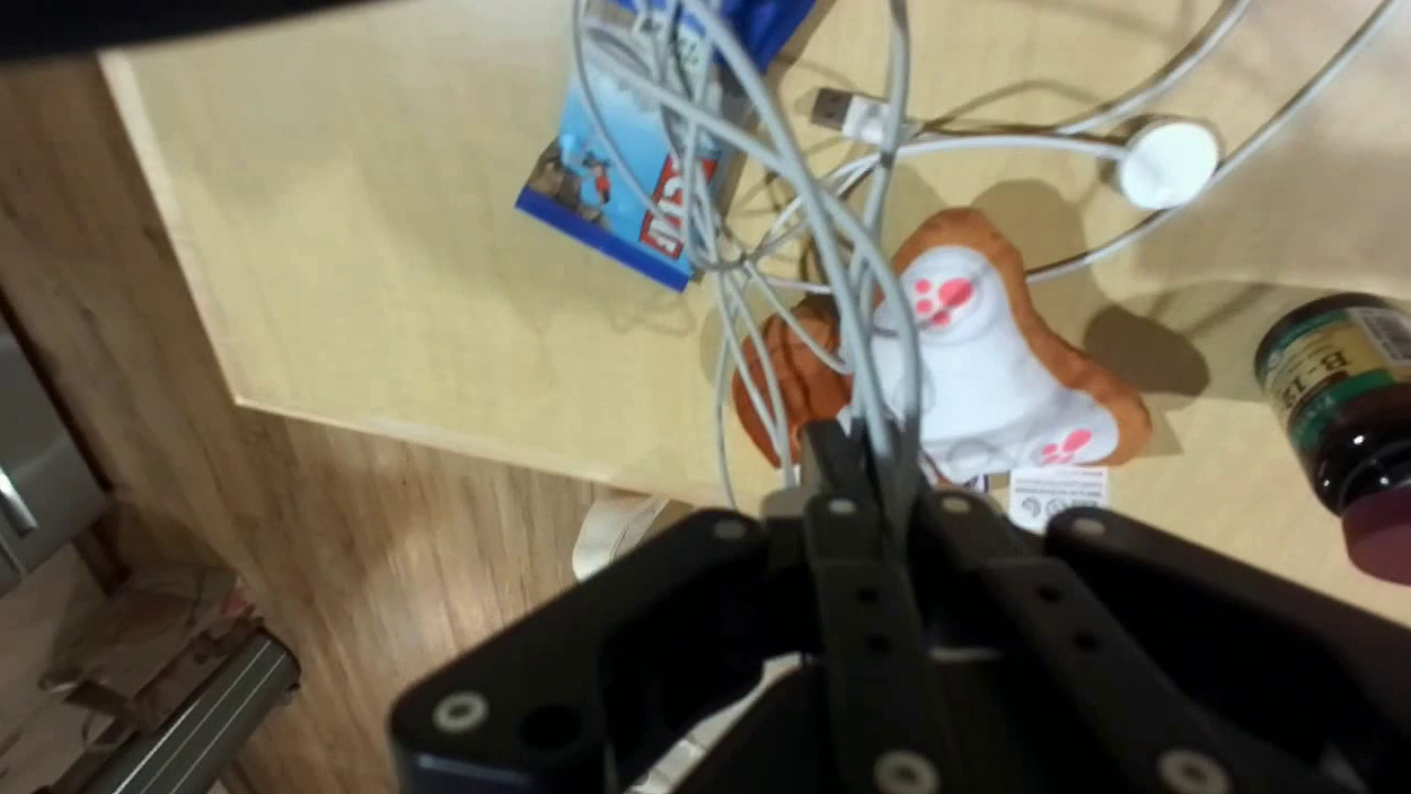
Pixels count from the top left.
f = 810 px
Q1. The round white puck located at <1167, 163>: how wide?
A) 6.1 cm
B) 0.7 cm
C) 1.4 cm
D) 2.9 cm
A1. D) 2.9 cm

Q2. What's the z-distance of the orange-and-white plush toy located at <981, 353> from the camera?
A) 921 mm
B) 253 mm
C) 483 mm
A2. B) 253 mm

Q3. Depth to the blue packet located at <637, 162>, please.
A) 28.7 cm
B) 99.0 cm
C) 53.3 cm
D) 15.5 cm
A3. A) 28.7 cm

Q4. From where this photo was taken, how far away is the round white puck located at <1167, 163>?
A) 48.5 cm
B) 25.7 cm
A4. B) 25.7 cm

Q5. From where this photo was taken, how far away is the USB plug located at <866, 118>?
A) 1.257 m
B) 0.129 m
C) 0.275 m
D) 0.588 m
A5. C) 0.275 m

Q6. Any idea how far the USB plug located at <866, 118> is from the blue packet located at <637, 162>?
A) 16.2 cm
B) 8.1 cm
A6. B) 8.1 cm

